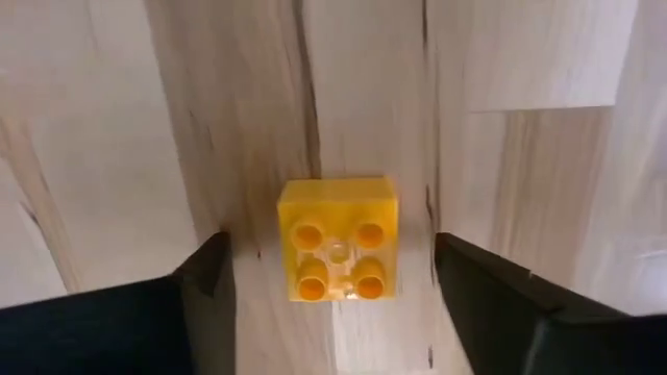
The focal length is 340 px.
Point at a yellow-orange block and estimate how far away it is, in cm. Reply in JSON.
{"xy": [337, 213], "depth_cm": 9.0}
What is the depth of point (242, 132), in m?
0.102
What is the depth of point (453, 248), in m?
0.092
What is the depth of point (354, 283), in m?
0.094
